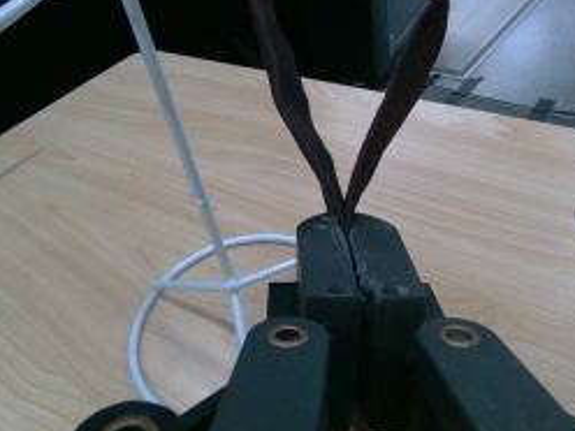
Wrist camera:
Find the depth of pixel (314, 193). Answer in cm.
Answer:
36.8
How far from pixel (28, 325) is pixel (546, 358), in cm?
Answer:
30.6
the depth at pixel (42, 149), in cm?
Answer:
49.6
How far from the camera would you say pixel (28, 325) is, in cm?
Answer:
32.7
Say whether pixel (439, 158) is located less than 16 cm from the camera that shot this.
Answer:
no
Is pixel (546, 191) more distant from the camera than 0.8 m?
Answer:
no
